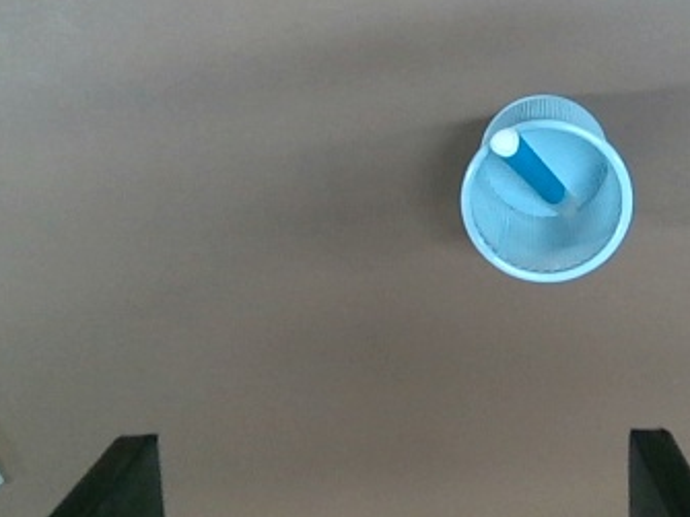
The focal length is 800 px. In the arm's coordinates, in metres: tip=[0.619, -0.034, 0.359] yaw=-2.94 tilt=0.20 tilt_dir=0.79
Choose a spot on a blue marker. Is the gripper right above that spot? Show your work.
Blue marker: at (509, 145)
Going straight down, the gripper lands at: (507, 153)
Gap right in the picture: about 0.004 m
Gap up in the picture: about 0.010 m
Picture right, in the arm's axes = (cos(yaw), sin(yaw)) = (cos(-2.94), sin(-2.94)) = (-0.980, -0.200)
Picture up, in the arm's axes = (-sin(yaw), cos(yaw)) = (0.200, -0.980)
Move = gap right * picture right + gap up * picture up = 0.004 * (-0.980, -0.200) + 0.010 * (0.200, -0.980) = (-0.002, -0.011) m
Target = tip + move = (0.619, -0.034) + (-0.002, -0.011) = (0.617, -0.045) m
Length of the move = sqrt((-0.002)^2 + (-0.011)^2) = 0.011 m
Lined up (within 0.02 m)? 0.011 < 0.02, so yes
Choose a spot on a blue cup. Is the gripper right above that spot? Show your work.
Blue cup: at (536, 237)
Going straight down, the gripper lands at: (507, 153)
Gap right in the picture: about 0.015 m
Gap up in the picture: about -0.061 m
Picture right, in the arm's axes = (cos(yaw), sin(yaw)) = (cos(-2.94), sin(-2.94)) = (-0.980, -0.200)
Picture up, in the arm's axes = (-sin(yaw), cos(yaw)) = (0.200, -0.980)
Move = gap right * picture right + gap up * picture up = 0.015 * (-0.980, -0.200) + (-0.061) * (0.200, -0.980) = (-0.027, 0.057) m
Target = tip + move = (0.619, -0.034) + (-0.027, 0.057) = (0.592, 0.023) m
Length of the move = sqrt((-0.027)^2 + 0.057^2) = 0.063 m
Lined up (within 0.02 m)? 0.063 >= 0.02, so no
